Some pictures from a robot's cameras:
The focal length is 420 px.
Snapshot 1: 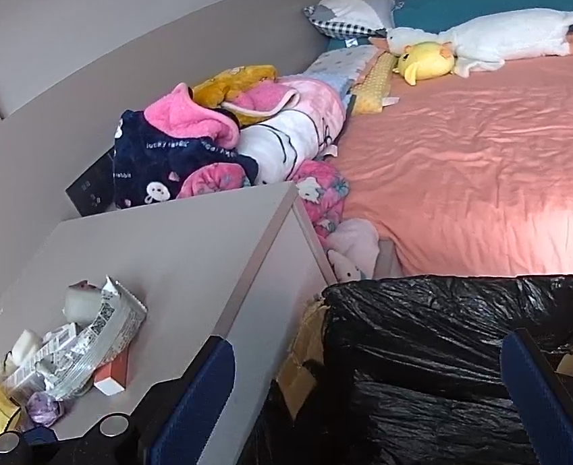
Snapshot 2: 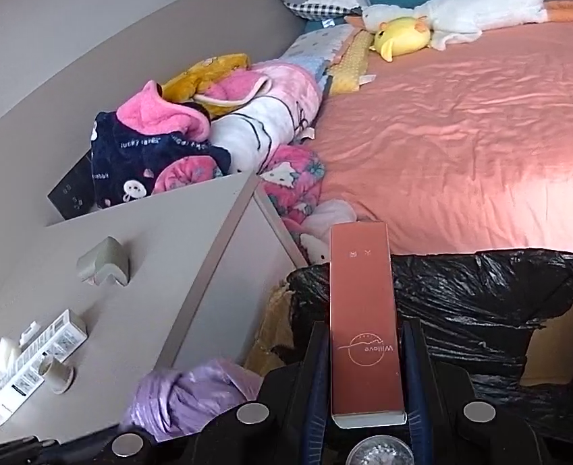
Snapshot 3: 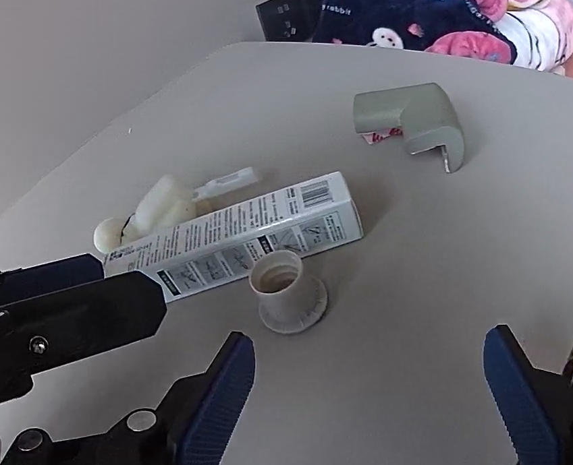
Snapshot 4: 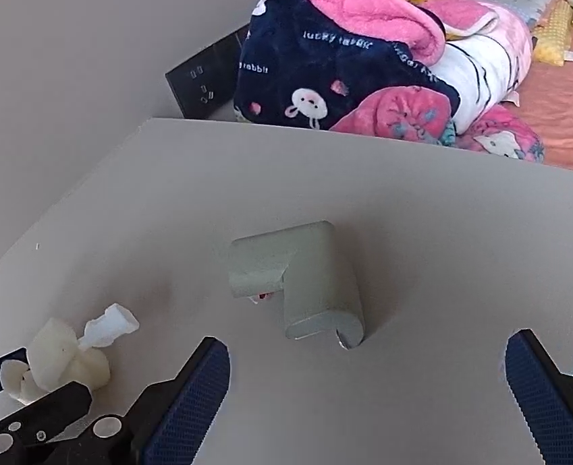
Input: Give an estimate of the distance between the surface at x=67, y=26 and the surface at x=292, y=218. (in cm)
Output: Looks like 36.0 centimetres.
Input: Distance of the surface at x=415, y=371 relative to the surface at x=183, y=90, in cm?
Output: 47.6 centimetres or so.
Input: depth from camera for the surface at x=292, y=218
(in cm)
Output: About 26.3 centimetres from the camera.
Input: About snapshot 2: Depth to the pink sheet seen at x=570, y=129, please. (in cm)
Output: 69.4 centimetres, roughly.
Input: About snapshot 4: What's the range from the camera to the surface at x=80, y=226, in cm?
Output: About 36.1 centimetres.
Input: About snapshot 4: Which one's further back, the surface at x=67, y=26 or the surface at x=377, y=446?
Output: Looks like the surface at x=67, y=26.
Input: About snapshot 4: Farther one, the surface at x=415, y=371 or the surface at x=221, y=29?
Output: That's the surface at x=221, y=29.
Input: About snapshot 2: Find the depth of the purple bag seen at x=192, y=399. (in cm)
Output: That's 13.1 centimetres.
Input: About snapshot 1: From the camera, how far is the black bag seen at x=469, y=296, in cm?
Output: 36.0 centimetres.
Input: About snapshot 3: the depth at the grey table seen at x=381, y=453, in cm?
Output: That's 13.3 centimetres.
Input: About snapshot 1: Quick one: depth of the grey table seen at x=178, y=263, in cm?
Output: The depth is 41.0 centimetres.
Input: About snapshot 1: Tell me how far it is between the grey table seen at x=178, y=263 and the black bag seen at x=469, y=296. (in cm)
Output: Roughly 28.6 centimetres.
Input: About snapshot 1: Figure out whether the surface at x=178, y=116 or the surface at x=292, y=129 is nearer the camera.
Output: The surface at x=178, y=116, I think.
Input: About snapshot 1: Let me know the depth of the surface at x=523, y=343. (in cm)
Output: Close to 9.2 centimetres.
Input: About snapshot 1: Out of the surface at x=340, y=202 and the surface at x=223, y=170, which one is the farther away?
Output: That's the surface at x=340, y=202.
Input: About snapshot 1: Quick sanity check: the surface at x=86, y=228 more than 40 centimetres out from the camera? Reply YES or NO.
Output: YES
